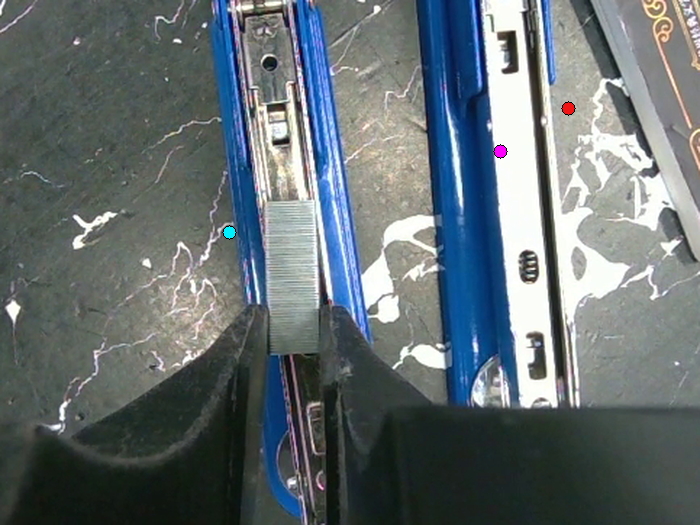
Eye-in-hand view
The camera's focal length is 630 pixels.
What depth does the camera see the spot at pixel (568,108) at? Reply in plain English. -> The camera's distance to the spot at pixel (568,108) comes out to 18.8 cm.
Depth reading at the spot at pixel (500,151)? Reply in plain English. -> Relative to the camera, the spot at pixel (500,151) sits at a depth of 16.2 cm.
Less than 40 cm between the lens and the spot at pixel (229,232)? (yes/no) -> yes
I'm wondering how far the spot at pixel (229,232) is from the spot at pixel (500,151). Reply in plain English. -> The 3D distance between the spot at pixel (500,151) and the spot at pixel (229,232) comes to 8.1 cm.
